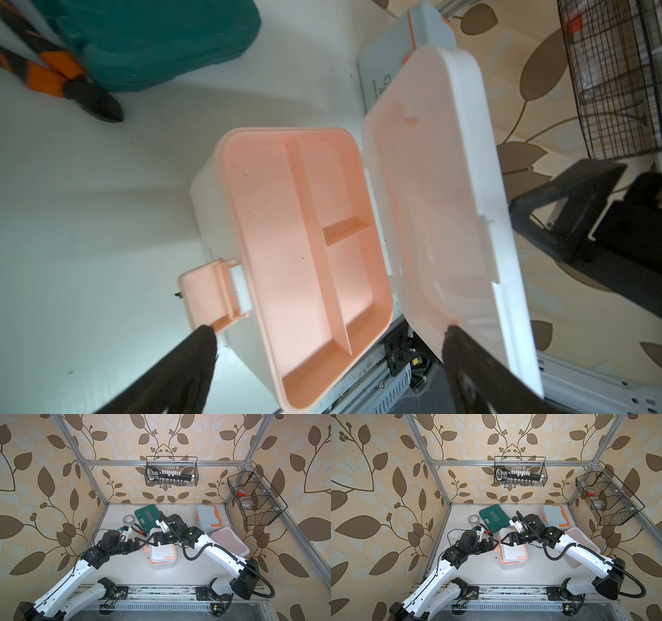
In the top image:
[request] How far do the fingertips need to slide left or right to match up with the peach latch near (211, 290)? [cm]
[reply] It's 8.5cm left.
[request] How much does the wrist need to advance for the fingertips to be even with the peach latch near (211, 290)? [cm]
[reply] About 6.0cm, forward only.
